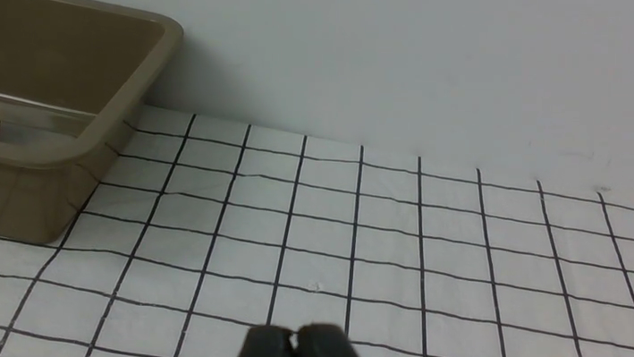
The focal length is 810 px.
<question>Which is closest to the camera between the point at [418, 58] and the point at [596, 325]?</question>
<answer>The point at [596, 325] is closer to the camera.</answer>
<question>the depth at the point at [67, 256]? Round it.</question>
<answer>Roughly 0.52 meters from the viewpoint.</answer>
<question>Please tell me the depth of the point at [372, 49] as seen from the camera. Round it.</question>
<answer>Somewhere near 0.65 meters.</answer>
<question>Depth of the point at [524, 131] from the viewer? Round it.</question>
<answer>The camera is 0.67 meters from the point at [524, 131].</answer>
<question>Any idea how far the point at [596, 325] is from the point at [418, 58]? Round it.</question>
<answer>Estimated: 0.24 meters.</answer>
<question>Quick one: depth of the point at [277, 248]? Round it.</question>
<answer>About 0.57 meters.</answer>
